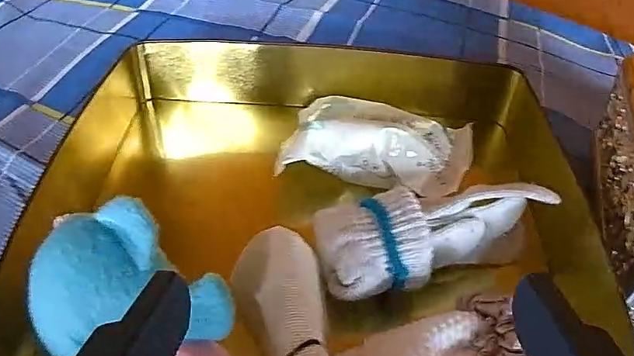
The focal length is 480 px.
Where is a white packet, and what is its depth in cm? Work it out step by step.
Pixel: (377, 146)
Endpoints: (294, 131), (469, 162)
Size in the image = sqrt((469 - 294)**2 + (162 - 131)**2) = 178 px
True size ~ 10.5 cm
Depth = focal length * true size / size in the image = 480 * 10.5 / 178 = 28.3 cm
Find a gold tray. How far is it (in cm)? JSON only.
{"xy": [167, 84], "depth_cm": 32.5}
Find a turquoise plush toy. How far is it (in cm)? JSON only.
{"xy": [98, 264], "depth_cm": 15.2}
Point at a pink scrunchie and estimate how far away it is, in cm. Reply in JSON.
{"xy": [493, 348], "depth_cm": 18.2}
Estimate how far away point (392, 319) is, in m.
0.224
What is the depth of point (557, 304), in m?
0.090
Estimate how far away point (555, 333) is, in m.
0.083
